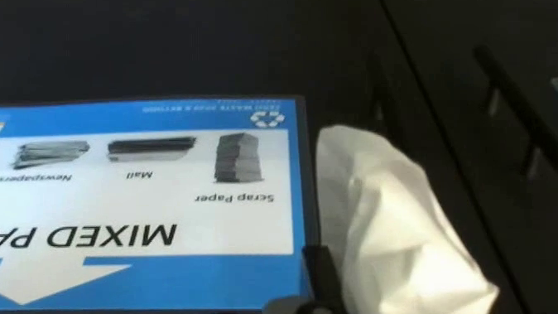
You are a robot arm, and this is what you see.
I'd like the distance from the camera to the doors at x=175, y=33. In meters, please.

0.607 m.

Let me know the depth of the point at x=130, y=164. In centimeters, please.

40.0 cm.

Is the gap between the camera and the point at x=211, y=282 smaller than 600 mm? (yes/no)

Yes.

